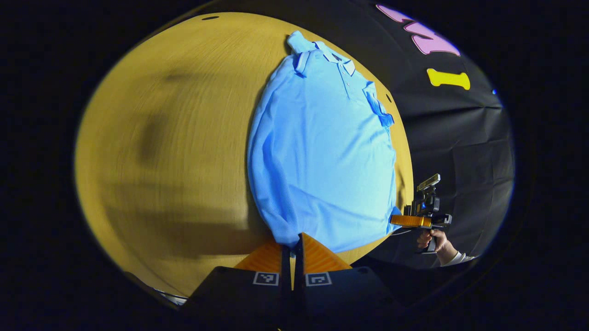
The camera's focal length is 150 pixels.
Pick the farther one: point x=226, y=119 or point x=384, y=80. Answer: Point x=384, y=80
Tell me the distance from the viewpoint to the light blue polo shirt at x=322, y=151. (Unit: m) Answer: 0.178 m
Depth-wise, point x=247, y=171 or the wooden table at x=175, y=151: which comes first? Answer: The wooden table at x=175, y=151
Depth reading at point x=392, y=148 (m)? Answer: 0.355 m
